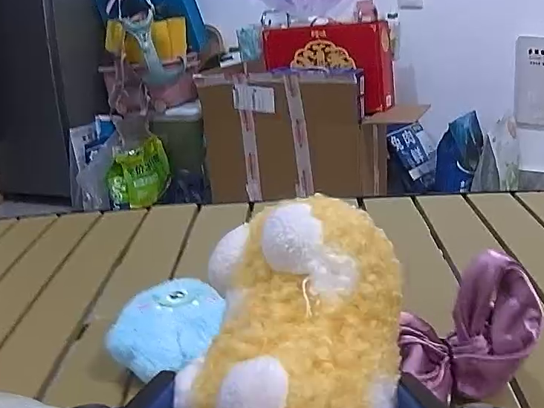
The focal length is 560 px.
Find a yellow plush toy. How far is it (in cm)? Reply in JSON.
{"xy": [299, 369], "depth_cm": 12.7}
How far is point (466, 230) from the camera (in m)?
0.521
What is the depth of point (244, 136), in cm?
165.6
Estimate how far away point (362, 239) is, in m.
0.153
